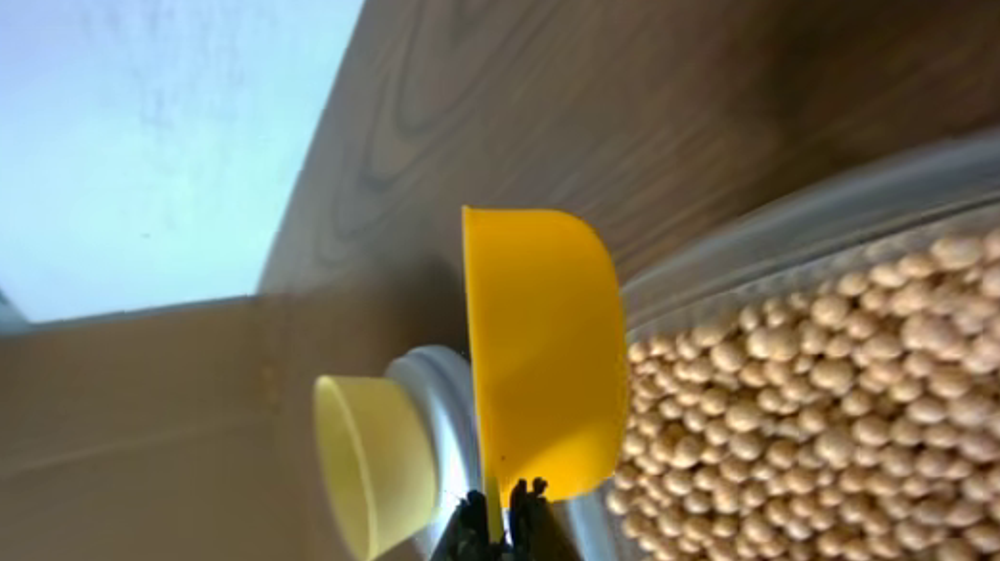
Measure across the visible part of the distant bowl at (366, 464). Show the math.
Actual size: about 10.1 cm
Edges: (356, 377), (398, 544)
Size in pixels = sqrt((398 - 356)^2 + (544 - 377)^2) = 172 px
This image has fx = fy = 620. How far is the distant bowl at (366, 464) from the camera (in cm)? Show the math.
Distance from the camera = focal length * actual size / size in pixels = 620 * 10.1 / 172 = 36.4 cm
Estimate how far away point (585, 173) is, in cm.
27.0
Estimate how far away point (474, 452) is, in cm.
34.8
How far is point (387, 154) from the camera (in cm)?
46.4
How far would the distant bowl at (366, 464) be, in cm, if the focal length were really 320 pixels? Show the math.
Distance from the camera = focal length * actual size / size in pixels = 320 * 10.1 / 172 = 18.8 cm
